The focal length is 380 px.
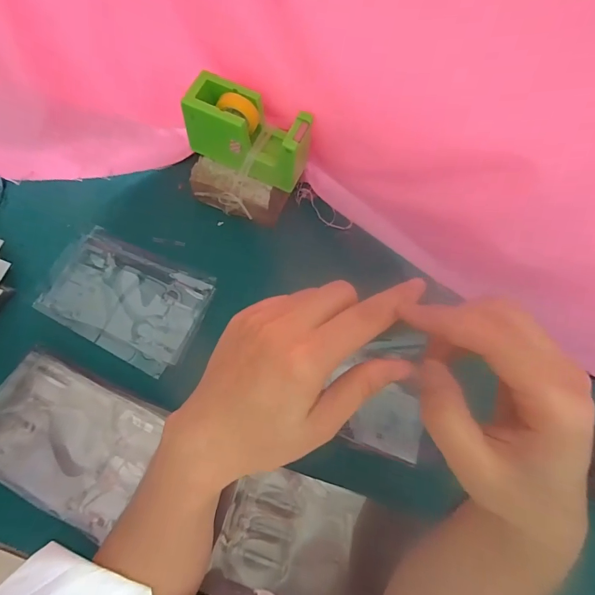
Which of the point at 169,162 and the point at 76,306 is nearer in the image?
the point at 76,306

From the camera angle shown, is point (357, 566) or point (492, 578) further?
point (357, 566)

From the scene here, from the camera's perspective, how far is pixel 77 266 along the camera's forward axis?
424 millimetres

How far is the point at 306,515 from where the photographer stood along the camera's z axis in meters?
0.449

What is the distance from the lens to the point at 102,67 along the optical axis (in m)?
0.409

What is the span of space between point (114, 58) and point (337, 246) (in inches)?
13.27

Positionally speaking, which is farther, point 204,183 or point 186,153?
point 186,153

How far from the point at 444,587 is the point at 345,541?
0.608ft

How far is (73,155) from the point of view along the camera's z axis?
0.439 meters

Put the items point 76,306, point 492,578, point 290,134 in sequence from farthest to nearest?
point 76,306, point 290,134, point 492,578

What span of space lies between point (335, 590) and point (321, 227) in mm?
406

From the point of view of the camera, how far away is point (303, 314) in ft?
0.620

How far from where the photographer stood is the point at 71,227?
434 millimetres

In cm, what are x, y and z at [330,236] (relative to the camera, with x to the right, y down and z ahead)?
(4.1, -7.8, 48.6)

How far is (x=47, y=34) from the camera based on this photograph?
1.257 ft

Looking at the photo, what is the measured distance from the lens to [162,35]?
1.281 ft

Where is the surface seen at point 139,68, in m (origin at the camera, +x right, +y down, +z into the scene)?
(-0.182, -0.265, 0.418)

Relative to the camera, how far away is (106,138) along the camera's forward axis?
449 millimetres

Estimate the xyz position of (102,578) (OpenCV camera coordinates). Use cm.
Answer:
(-12.3, 17.6, 24.1)

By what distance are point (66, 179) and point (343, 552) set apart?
0.538m

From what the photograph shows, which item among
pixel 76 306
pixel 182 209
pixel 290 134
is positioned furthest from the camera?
pixel 182 209

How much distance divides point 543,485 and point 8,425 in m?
0.423

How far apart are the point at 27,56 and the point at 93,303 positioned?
282 mm
